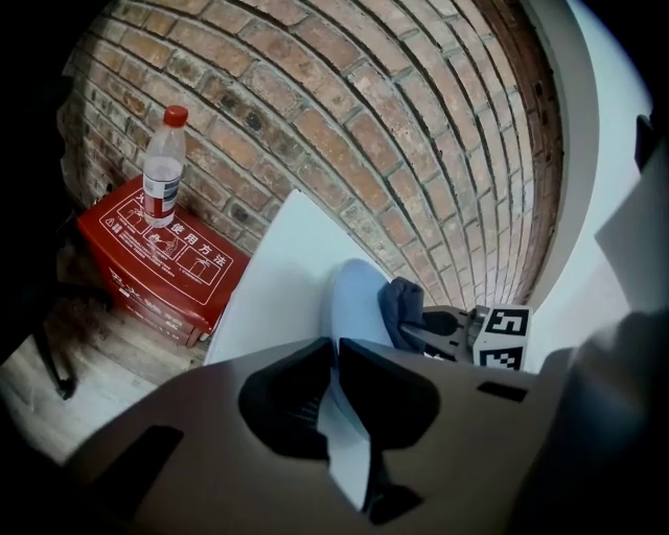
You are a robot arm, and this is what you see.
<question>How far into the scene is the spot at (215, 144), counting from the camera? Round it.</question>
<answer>Approx. 0.21 m</answer>
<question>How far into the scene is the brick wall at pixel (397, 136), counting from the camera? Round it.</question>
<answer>Approx. 0.22 m</answer>
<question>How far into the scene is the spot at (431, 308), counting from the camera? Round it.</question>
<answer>Approx. 0.25 m</answer>
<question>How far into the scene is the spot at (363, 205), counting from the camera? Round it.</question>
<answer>Approx. 0.31 m</answer>
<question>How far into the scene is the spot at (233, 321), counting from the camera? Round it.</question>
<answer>Approx. 0.10 m</answer>
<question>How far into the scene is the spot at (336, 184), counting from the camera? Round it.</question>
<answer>Approx. 0.28 m</answer>
